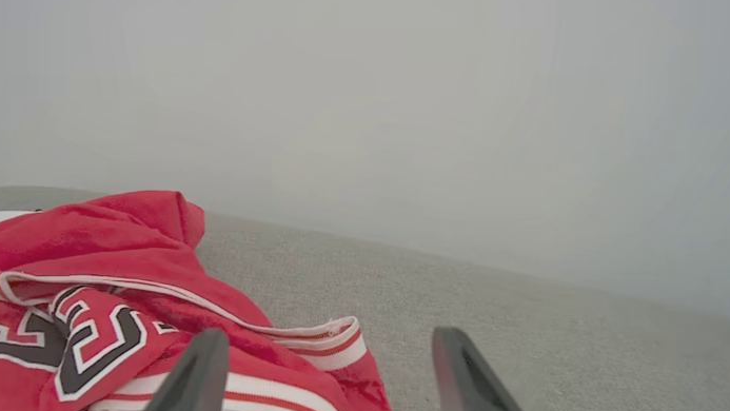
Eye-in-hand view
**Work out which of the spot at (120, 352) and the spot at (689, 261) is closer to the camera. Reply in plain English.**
Going with the spot at (120, 352).

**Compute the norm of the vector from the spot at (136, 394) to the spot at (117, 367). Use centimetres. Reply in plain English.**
Just about 1.5 cm.

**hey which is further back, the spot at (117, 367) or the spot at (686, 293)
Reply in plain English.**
My answer is the spot at (686, 293).

